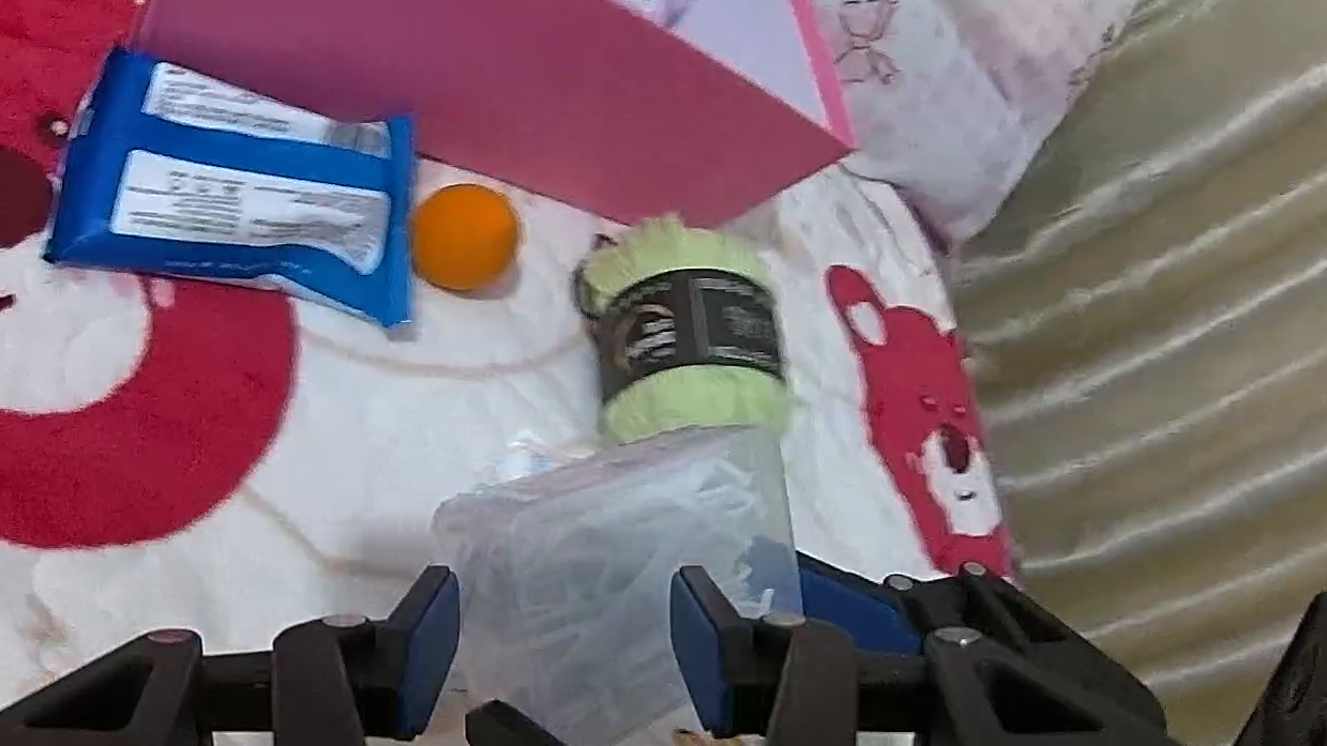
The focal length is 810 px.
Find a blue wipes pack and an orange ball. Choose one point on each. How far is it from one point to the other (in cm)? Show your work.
Blue wipes pack: pixel (230, 196), depth ≈ 21.5 cm
Orange ball: pixel (464, 234), depth ≈ 26.1 cm
Difference across the image ≈ 6.4 cm
Depth difference = 26.1 - 21.5 = 4.6 cm
Total distance = sqrt(difference across the image^2 + depth difference^2) = sqrt(6.4^2 + 4.6^2) = 7.9 cm
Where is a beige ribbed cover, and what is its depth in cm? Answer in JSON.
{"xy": [1196, 273], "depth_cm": 63.1}
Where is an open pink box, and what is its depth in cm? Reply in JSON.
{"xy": [498, 60], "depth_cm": 24.6}
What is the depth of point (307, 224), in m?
0.224
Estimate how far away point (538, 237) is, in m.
0.315
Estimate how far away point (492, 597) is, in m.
0.155
